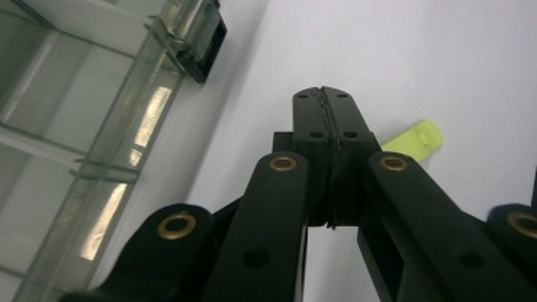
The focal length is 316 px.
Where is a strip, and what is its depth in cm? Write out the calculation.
Location: (414, 139)
Endpoints: (405, 131), (423, 160)
Span in pixels = √((423 − 405)² + (160 − 131)²) = 34 px
True span ≈ 1.3 cm
Distance = focal length × true span ÷ span in pixels = 316 × 1.3 ÷ 34 = 12.1 cm
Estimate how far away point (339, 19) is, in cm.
15.2
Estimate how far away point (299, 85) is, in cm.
14.3
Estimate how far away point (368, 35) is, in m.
0.15
